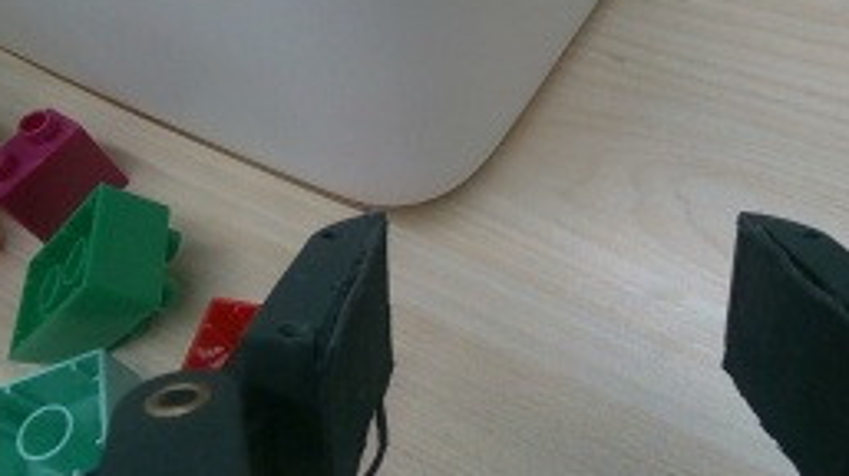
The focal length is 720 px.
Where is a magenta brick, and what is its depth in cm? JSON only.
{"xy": [34, 176], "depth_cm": 20.7}
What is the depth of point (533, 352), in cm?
18.9
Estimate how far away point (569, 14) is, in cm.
22.1
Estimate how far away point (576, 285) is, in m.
0.199
